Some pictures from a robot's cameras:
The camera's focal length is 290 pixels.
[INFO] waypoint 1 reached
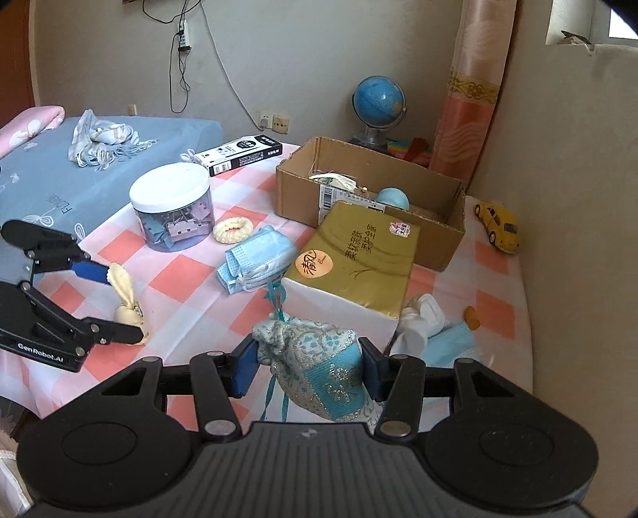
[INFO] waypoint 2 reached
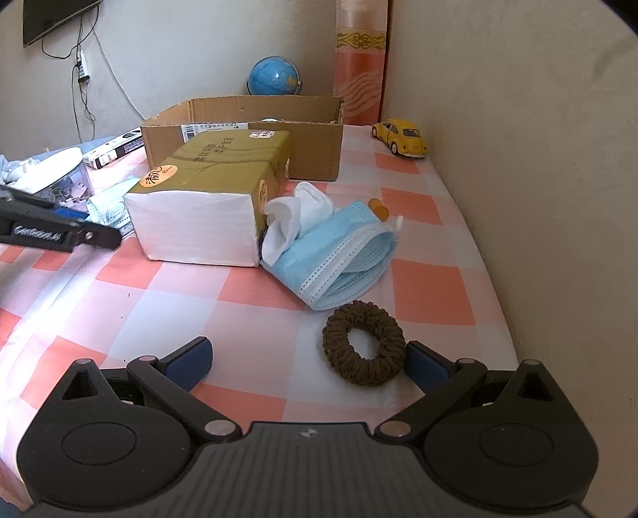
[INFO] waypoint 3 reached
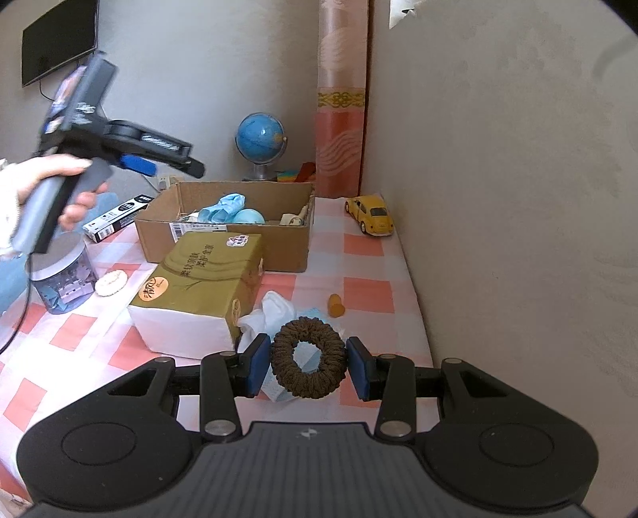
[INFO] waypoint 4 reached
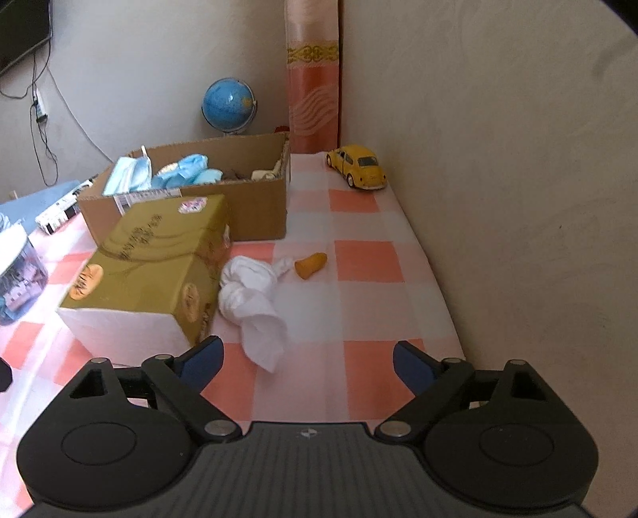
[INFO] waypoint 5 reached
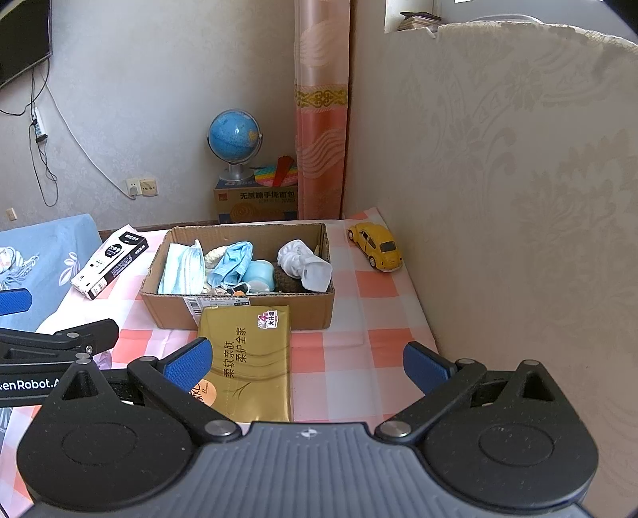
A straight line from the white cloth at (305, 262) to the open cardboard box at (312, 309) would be 53 mm long.
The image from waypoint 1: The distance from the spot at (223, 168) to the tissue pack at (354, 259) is 327 mm.
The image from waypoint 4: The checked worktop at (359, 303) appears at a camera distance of 219 mm.
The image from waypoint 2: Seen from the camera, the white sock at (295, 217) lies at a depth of 167 mm.
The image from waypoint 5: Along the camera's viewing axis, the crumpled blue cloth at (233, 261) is 377 mm out.
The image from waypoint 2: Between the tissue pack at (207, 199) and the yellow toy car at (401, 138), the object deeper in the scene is the yellow toy car.
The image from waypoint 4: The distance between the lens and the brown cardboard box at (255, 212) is 259 mm.
